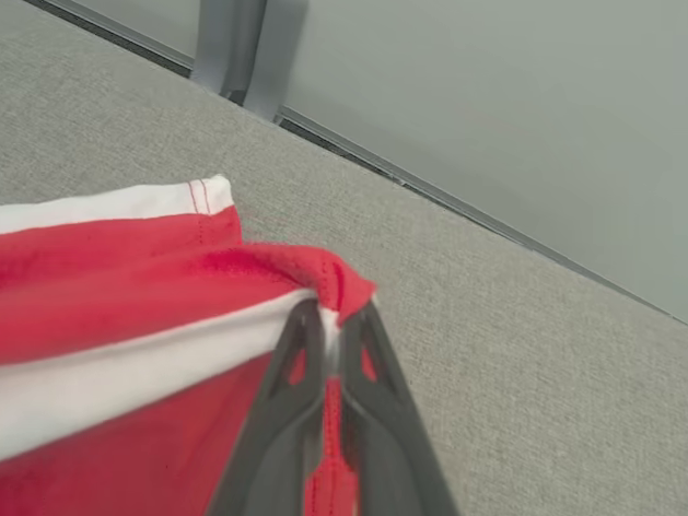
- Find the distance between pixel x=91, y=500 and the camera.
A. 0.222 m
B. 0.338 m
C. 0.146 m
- C. 0.146 m
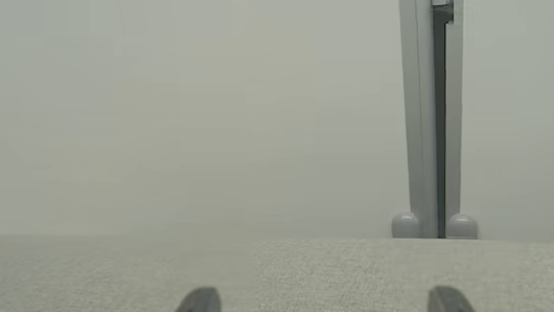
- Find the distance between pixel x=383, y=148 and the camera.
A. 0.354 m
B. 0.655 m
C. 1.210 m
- B. 0.655 m
